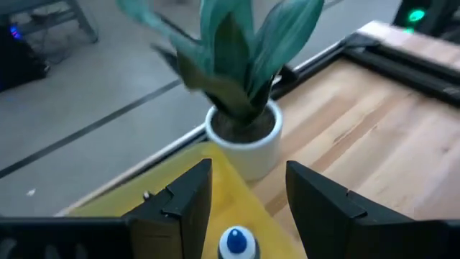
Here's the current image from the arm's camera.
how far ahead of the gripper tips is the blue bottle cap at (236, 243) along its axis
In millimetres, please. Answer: 33 mm
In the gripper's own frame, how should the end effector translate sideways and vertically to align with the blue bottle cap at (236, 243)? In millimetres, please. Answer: left by 7 mm, down by 78 mm
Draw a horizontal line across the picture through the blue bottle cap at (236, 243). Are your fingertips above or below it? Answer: above
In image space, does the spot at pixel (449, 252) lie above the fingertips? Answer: no
